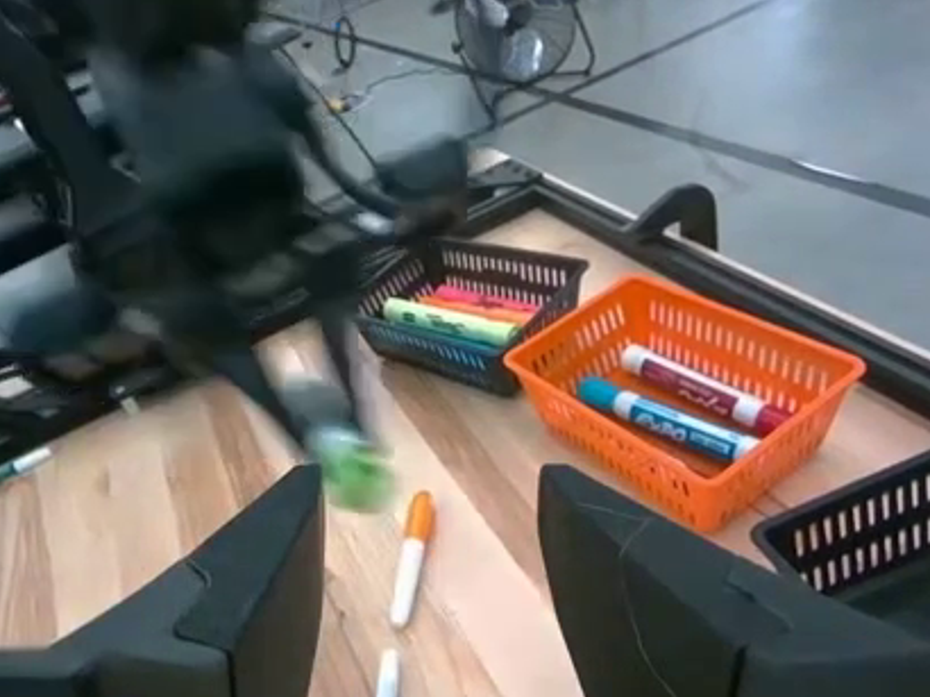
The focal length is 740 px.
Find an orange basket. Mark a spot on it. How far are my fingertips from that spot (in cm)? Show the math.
Where the fingertips would meet: pixel (431, 486), depth ≈ 10.9 cm
Orange basket: pixel (799, 373), depth ≈ 38.6 cm
Forward = object depth − fingertip depth = 38.6 − 10.9 = 27.7 cm
Right of the fingertips ≈ 22.2 cm
Down from the fingertips ≈ -1.2 cm
Straight-line distance = √(forward² + right² + down²) = √(27.7² + 22.2² + (-1.2)²) = 35.5 cm
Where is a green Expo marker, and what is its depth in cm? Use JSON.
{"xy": [12, 468], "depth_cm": 60.6}
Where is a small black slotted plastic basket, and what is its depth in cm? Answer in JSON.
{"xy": [531, 278], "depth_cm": 54.3}
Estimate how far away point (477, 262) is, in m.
0.58
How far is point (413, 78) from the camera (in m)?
4.01
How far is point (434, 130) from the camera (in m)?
3.30
